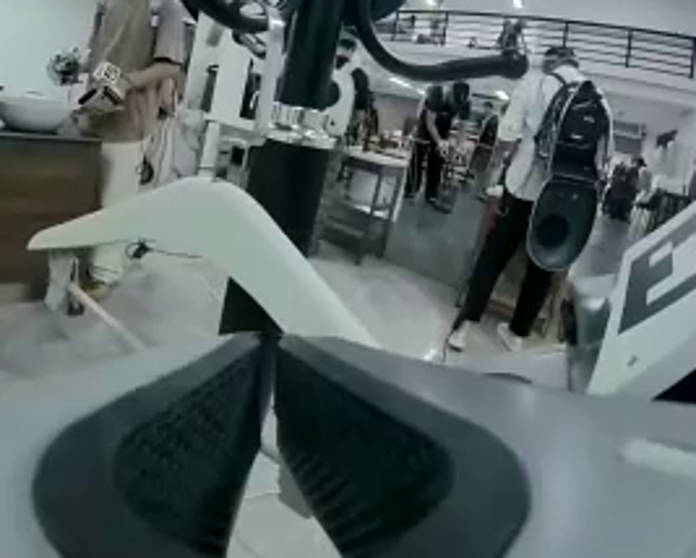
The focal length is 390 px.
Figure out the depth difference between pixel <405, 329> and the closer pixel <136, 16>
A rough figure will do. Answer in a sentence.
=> It's 1199 mm farther away.
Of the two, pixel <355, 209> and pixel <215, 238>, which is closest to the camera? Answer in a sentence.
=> Pixel <215, 238> is in front.
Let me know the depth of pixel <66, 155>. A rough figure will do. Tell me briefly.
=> 1121 mm or so.
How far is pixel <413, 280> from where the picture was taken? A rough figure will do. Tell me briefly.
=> Depth: 3077 mm.
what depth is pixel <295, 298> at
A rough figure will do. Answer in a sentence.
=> It's 178 mm away.
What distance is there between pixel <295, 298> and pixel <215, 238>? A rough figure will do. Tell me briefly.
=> 50 mm
